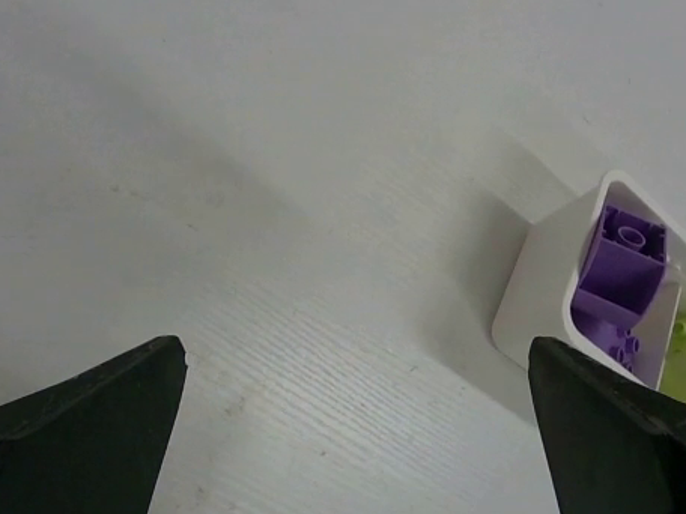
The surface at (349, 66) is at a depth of 29.3 centimetres.
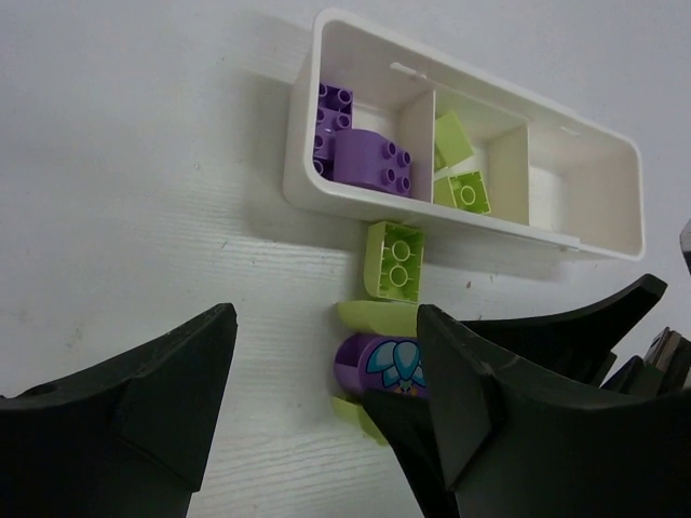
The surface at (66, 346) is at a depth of 19.6 centimetres.
